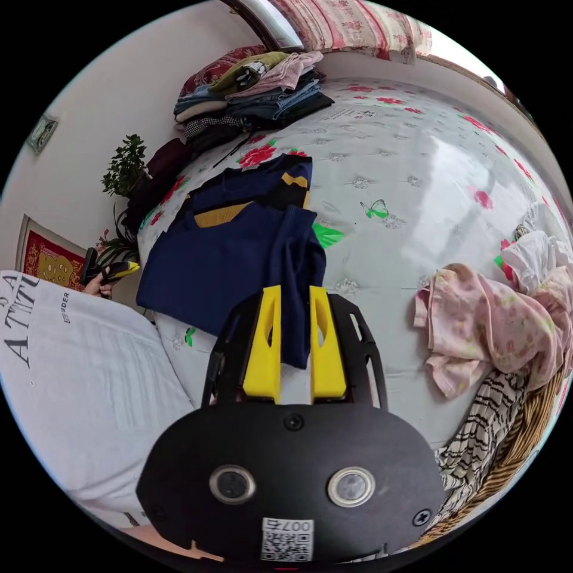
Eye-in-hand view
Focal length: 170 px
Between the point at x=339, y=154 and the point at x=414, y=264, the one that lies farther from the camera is the point at x=339, y=154.
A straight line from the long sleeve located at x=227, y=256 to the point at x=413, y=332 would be 43 centimetres long.
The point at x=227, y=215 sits 47 centimetres from the camera.
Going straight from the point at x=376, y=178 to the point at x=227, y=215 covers 44 centimetres.
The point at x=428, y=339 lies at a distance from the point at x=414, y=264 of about 14 centimetres.
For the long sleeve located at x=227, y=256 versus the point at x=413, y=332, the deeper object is the long sleeve located at x=227, y=256.
